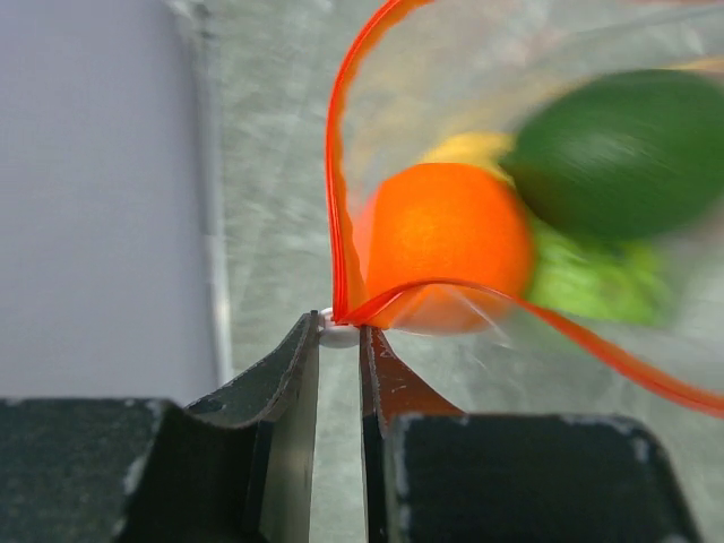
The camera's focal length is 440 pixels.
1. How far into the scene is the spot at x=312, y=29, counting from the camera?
18.7in.
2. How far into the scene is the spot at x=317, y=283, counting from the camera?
17.4in.
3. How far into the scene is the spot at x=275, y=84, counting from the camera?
18.8in.
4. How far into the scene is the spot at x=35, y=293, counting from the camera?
12.1in.
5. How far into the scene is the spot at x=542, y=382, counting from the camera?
14.9in.
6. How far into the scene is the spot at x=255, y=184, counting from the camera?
18.6in.
